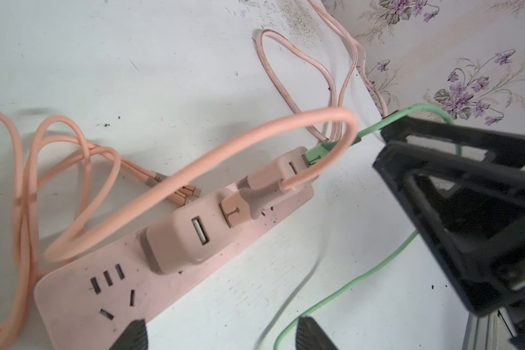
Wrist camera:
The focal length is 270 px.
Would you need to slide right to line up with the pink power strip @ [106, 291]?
No.
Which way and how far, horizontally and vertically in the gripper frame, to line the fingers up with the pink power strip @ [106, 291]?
Left 0.060 m, then down 0.022 m.
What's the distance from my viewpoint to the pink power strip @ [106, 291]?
0.138 m.
